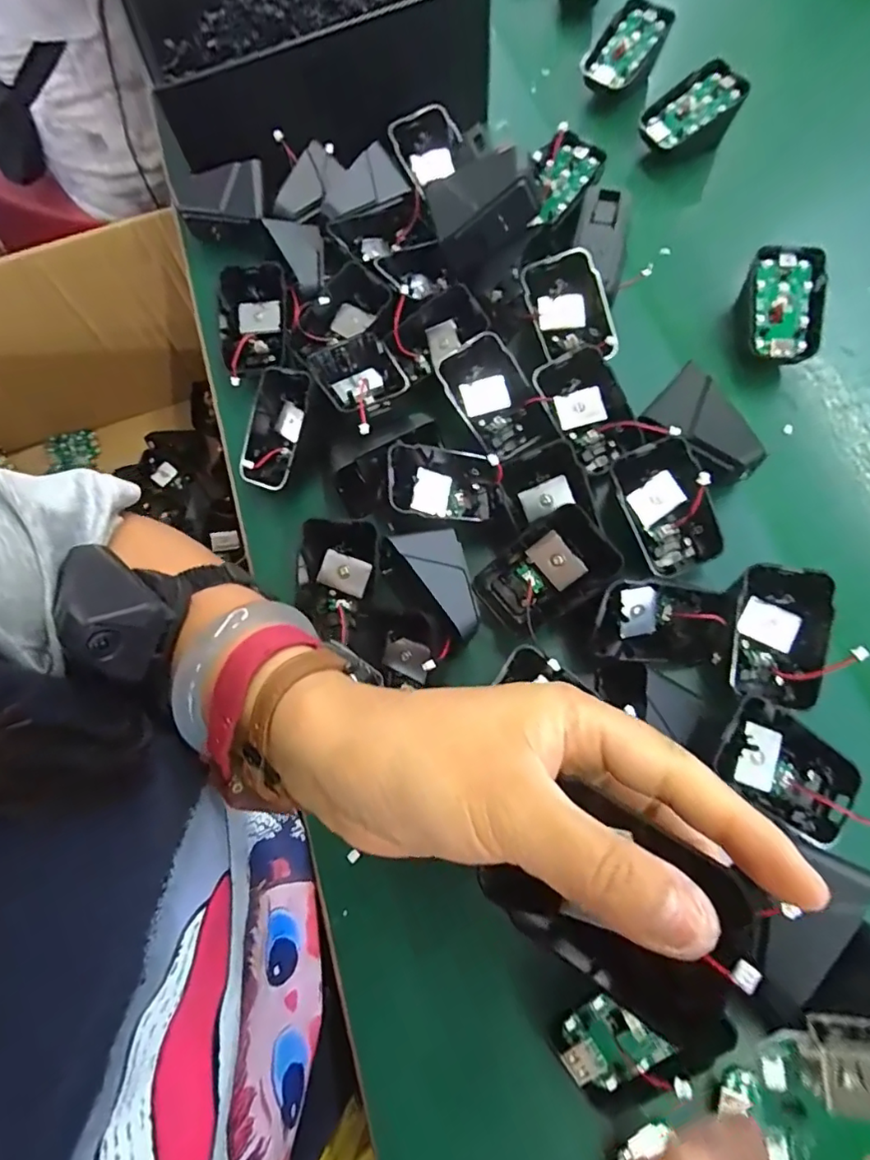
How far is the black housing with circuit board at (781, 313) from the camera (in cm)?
34.0
